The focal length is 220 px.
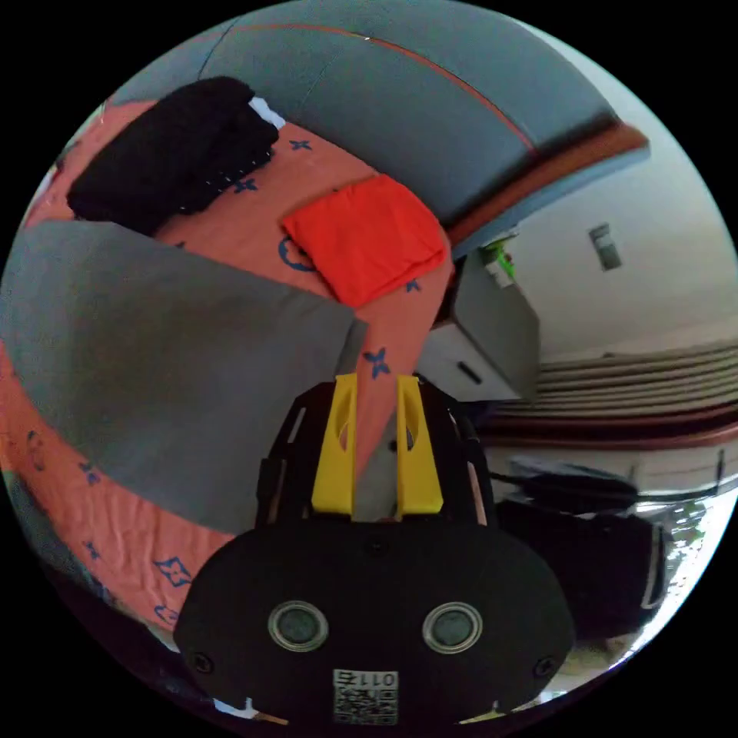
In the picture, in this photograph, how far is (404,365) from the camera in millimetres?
372

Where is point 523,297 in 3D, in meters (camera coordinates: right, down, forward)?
(0.669, -0.346, 0.772)

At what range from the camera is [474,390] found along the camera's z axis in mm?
848

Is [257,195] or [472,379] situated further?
[472,379]

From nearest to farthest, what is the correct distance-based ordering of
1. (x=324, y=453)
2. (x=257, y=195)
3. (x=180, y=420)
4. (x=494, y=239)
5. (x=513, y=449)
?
(x=324, y=453)
(x=180, y=420)
(x=257, y=195)
(x=494, y=239)
(x=513, y=449)

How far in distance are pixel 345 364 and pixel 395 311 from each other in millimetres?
137

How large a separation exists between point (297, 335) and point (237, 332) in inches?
3.14

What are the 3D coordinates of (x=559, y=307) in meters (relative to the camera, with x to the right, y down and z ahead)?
(0.851, -0.312, 0.724)

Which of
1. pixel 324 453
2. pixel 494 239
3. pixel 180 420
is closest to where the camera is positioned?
pixel 324 453

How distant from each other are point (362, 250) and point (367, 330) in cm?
12.9

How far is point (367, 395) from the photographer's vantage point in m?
0.321

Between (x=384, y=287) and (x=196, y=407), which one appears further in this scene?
(x=384, y=287)

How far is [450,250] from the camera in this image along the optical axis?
47.0 cm

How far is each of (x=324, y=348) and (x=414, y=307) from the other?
0.659 ft

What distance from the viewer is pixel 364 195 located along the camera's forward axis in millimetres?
323

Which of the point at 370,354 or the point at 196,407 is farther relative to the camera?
the point at 370,354

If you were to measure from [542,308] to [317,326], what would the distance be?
1.032 metres

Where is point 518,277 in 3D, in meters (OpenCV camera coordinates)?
(0.612, -0.405, 0.716)

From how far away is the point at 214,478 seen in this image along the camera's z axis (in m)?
0.206

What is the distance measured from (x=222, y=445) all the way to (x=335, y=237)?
32.8cm

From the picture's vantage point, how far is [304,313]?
0.286 m

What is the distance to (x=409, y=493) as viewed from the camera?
6.2 centimetres

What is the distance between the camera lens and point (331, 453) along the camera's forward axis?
74 mm
